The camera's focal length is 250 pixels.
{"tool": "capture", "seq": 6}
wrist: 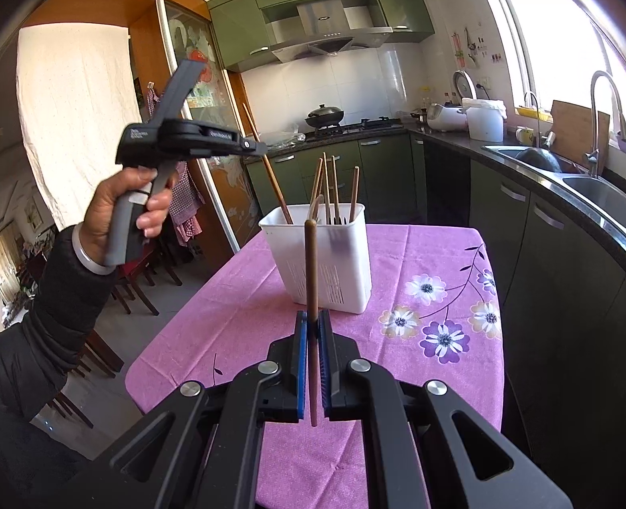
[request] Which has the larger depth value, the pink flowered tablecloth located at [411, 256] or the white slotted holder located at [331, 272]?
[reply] the pink flowered tablecloth
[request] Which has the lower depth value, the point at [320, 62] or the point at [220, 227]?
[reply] the point at [220, 227]
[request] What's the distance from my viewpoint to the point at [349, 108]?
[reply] 1.98 m
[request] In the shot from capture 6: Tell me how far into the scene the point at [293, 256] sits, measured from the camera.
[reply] 0.35 m
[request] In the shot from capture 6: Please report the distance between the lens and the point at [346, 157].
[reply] 1.73 m
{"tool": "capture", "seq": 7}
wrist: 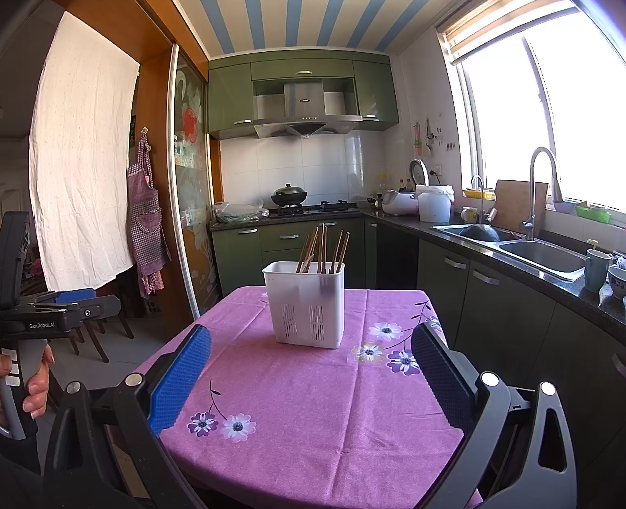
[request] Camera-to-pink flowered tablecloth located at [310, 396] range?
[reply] 0.34 m
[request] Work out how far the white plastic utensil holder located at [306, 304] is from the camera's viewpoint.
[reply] 0.43 m
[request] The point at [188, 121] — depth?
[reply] 1.48 m
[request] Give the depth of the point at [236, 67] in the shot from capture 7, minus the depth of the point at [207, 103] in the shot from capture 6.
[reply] 0.36 m
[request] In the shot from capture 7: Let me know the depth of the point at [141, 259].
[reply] 1.24 m
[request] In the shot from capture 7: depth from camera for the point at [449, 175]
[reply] 1.57 m
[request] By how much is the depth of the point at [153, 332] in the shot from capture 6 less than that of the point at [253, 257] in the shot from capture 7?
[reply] 0.49 m
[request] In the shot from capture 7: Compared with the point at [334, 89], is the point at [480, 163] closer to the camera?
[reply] yes
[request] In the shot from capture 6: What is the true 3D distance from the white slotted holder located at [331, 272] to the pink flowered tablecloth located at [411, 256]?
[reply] 0.21 m
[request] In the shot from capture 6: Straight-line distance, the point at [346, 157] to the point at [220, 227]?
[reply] 1.03 m
